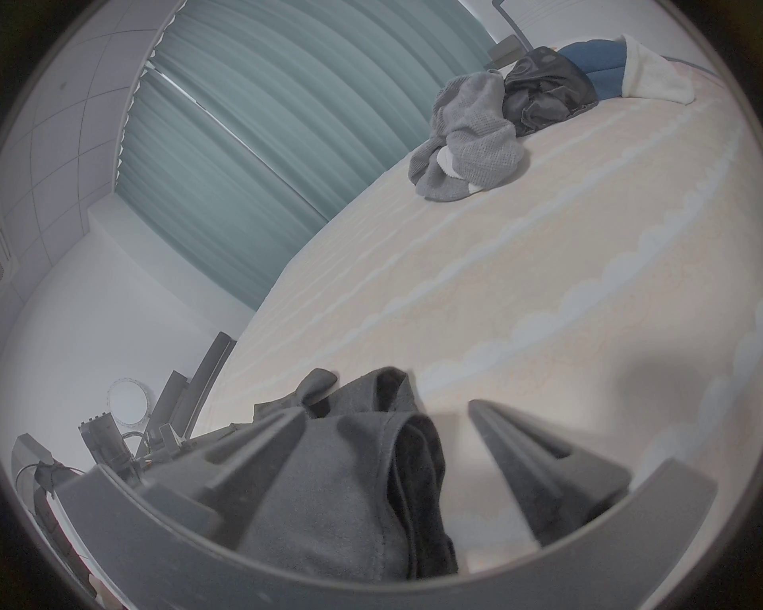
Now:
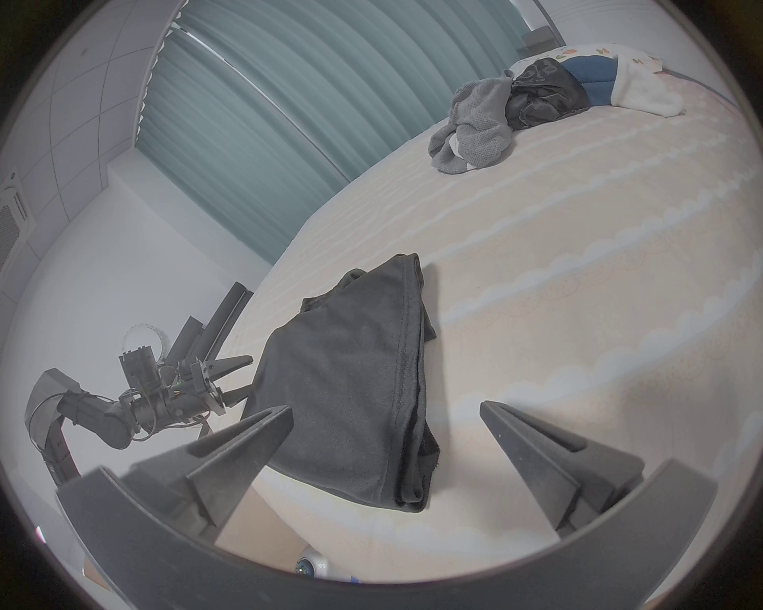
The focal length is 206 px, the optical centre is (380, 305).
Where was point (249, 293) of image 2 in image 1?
[233, 344]
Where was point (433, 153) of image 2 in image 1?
[415, 178]
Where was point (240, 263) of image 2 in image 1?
[225, 313]
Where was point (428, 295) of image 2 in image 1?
[449, 476]
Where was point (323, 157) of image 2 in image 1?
[299, 198]
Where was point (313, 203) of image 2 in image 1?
[293, 247]
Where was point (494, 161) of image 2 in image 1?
[510, 176]
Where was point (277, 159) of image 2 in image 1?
[253, 203]
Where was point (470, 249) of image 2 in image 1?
[529, 363]
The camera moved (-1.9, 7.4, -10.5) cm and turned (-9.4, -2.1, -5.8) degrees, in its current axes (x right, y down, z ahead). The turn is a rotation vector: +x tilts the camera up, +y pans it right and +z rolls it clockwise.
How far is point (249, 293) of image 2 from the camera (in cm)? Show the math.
In image 1: (233, 344)
Lens distortion: too large to triangulate
Estimated depth: about 223.4 cm
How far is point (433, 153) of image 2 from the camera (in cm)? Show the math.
In image 1: (415, 178)
Lens distortion: too large to triangulate
Estimated depth: about 39.5 cm
